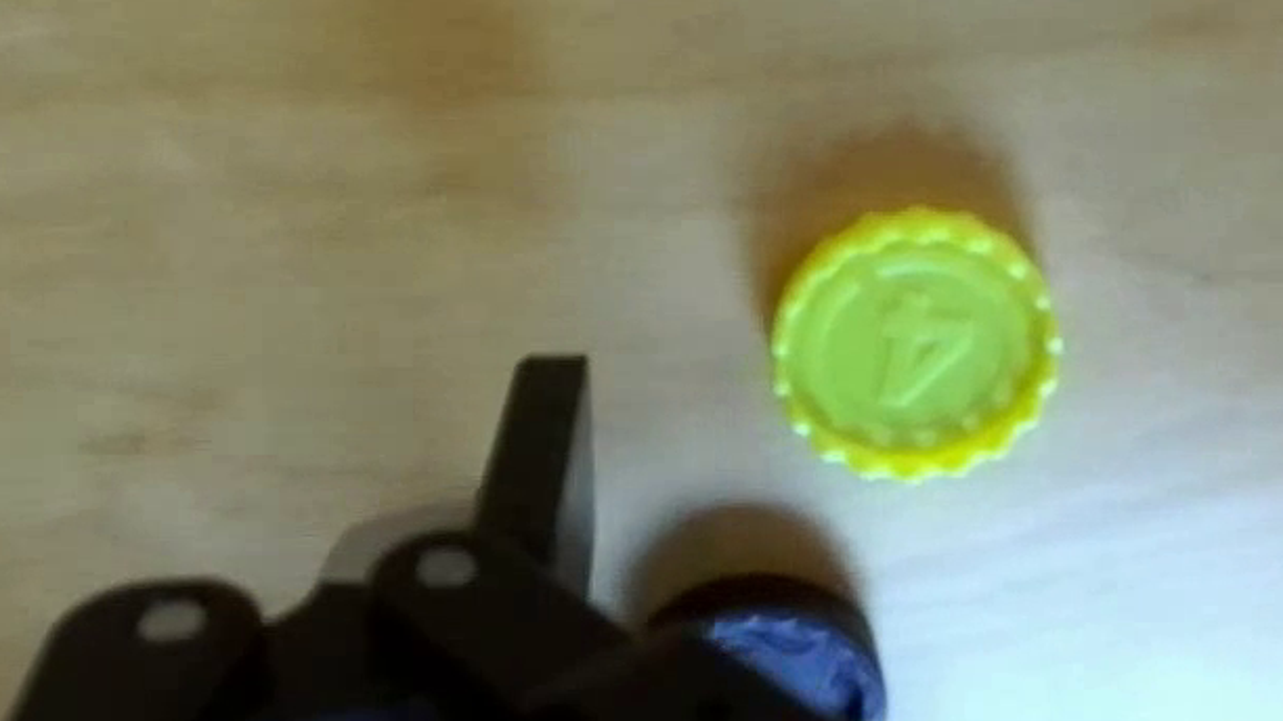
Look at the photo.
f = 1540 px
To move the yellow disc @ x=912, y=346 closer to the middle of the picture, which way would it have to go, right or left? left
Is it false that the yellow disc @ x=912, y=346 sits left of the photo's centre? yes
